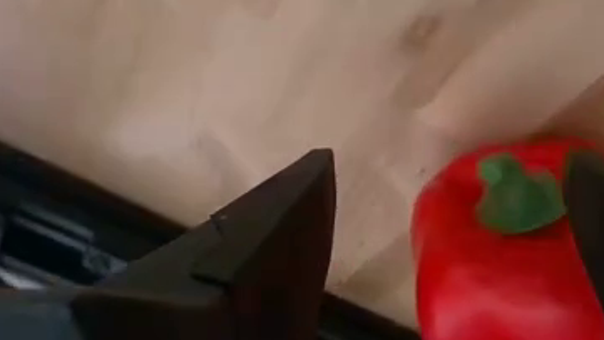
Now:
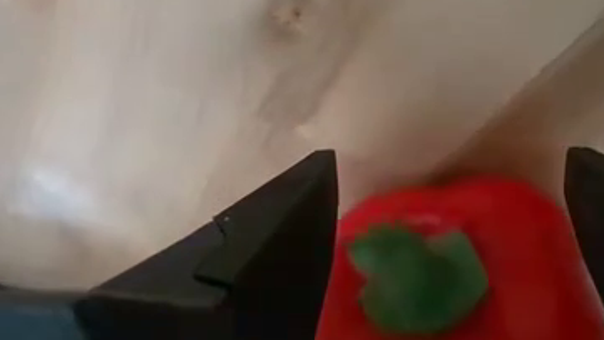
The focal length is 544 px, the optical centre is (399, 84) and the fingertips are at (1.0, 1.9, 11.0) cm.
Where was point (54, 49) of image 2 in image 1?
[263, 44]
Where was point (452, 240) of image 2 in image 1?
[543, 176]
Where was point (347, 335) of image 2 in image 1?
[464, 231]
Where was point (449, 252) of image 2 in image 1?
[542, 183]
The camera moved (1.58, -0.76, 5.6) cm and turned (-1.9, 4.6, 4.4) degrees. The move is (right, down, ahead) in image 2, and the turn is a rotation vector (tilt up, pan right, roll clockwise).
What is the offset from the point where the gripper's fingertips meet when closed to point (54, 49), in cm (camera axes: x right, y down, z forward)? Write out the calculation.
Same point in image 1: (263, 44)
Lens distortion: small
Corrected for the turn = (263, 44) rotated by (1.9, -4.6, -4.4) degrees = (212, 37)
Disparity in x = 212 - 54 = 158 px
Pixels from centre = 212 - 399 = -187 px
Depth = (focal length × move right - pixels from centre × move ahead) / disparity = (544 × 1.58 - (-187) × 5.6) / 158 = (859.52 - (-1047.2)) / 158 = 1906.72 / 158 = 12.1 cm
Right of the camera = (x - centre x) × depth / focal length = (54 - 399) × 12.1 / 544 = -7.7 cm
Down from the camera = (y - centre y) × depth / focal length = (49 - 84) × 12.1 / 544 = -0.8 cm
Offset = (right, down, depth) - fingertips = (-7.7, -0.8, 12.1) - (1.0, 1.9, 11.0) = (-8.7, -2.7, 1.1) cm
Between the fingers? no
